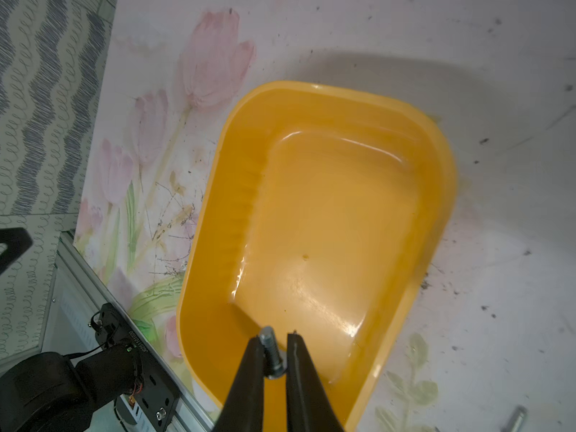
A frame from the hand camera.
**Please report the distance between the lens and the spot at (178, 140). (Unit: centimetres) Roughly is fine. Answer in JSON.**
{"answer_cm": 32}

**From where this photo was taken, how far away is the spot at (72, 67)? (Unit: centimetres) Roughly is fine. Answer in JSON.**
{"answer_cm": 38}

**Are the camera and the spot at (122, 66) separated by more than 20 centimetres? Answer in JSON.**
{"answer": true}

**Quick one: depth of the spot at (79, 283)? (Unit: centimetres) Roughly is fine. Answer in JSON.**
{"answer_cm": 45}

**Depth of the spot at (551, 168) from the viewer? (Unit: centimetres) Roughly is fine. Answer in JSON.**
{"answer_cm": 16}

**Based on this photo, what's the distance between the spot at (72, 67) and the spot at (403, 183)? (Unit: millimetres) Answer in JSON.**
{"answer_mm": 533}

